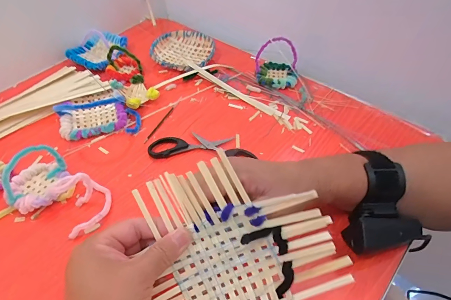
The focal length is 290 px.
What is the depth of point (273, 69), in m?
0.43
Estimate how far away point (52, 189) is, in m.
0.30
